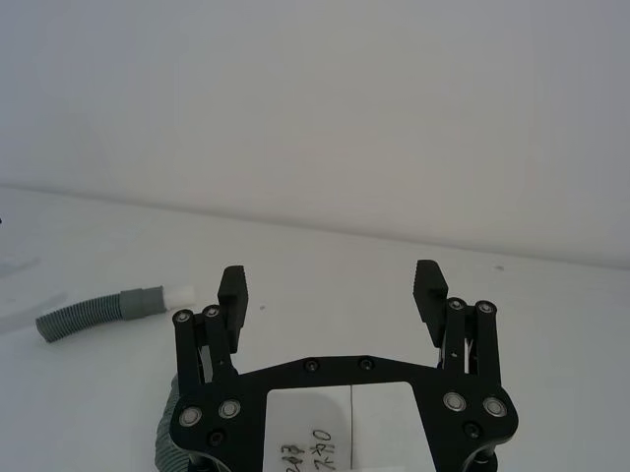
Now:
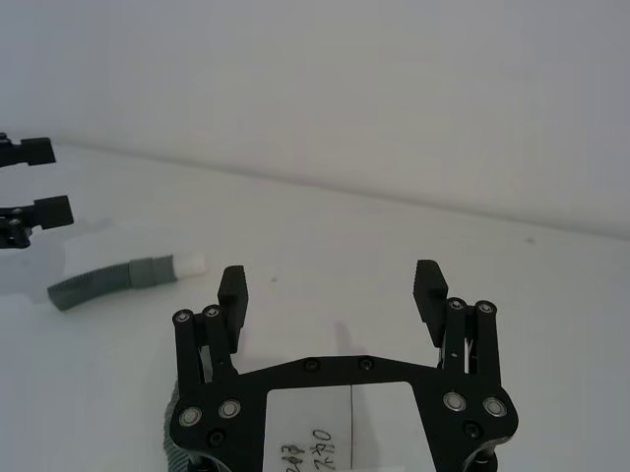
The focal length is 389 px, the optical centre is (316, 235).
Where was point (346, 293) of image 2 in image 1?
[335, 317]
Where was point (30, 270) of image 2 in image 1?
[16, 306]
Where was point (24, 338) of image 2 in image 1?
[7, 370]
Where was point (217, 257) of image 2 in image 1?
[207, 288]
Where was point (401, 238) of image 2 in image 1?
[385, 266]
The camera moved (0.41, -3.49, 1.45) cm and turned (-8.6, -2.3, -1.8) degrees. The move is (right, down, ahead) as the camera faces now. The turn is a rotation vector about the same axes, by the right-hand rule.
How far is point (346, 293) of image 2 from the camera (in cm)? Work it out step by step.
In image 1: (335, 317)
Lens distortion: small
With the camera's turn undone = (335, 317) rotated by (8.6, 2.3, 1.8) degrees = (349, 258)
Shift in y = 258 - 293 = -35 px
Pixels from centre = 258 - 235 = 23 px
Depth = (focal length * move down - pixels from centre * move ahead) / shift = (389 * (-3.49) - 23 * 1.45) / (-35) = (-1357.61 - 33.35) / (-35) = -1390.96 / (-35) = 39.7 cm
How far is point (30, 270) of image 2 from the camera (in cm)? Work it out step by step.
In image 1: (16, 306)
Lens distortion: small
With the camera's turn undone = (16, 306) rotated by (8.6, 2.3, 1.8) degrees = (43, 237)
Shift in y = 237 - 270 = -33 px
Pixels from centre = 237 - 235 = 2 px
Depth = (focal length * move down - pixels from centre * move ahead) / shift = (389 * (-3.49) - 2 * 1.45) / (-33) = (-1357.61 - 2.9) / (-33) = -1360.51 / (-33) = 41.2 cm
